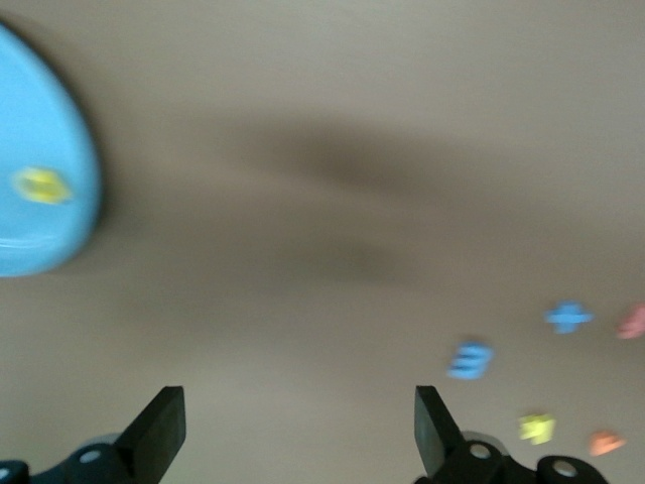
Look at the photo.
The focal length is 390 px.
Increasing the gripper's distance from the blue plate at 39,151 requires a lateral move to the right.
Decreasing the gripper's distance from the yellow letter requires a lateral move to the left.
